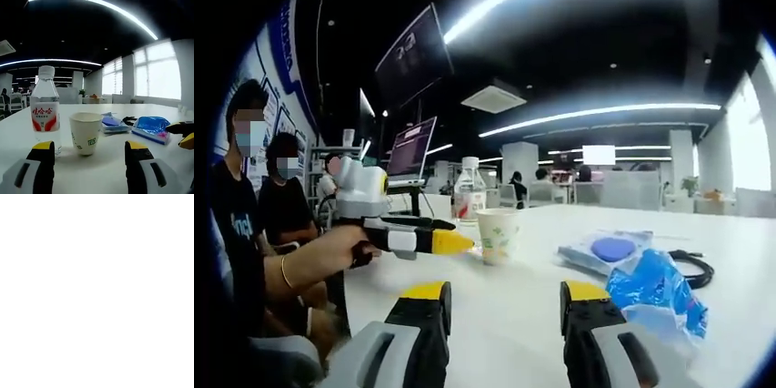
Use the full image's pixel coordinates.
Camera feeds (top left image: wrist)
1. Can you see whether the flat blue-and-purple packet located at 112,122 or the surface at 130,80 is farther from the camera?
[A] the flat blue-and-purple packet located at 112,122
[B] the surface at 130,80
[B]
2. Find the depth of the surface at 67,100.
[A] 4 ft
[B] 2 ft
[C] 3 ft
[A]
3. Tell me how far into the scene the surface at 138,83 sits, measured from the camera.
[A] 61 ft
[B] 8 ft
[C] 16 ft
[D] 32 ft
[B]
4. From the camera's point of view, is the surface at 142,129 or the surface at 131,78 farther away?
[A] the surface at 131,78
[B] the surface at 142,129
[A]
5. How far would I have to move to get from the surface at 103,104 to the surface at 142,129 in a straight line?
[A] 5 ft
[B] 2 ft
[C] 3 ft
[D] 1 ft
[C]
